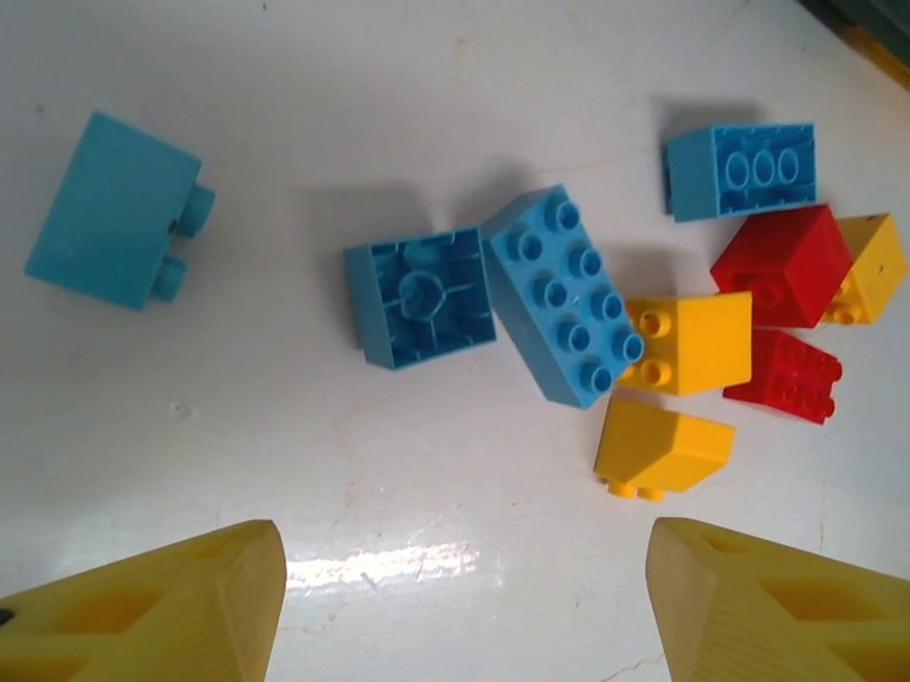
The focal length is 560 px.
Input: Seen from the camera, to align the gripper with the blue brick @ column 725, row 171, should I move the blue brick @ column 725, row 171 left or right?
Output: left
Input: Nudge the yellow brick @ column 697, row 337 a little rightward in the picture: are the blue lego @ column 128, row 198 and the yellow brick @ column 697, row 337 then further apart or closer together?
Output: further apart
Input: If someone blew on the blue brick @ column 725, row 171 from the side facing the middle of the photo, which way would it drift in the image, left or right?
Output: right
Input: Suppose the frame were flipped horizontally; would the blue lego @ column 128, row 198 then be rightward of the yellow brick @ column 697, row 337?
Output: yes
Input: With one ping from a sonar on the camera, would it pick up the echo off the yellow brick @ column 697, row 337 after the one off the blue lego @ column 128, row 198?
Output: yes
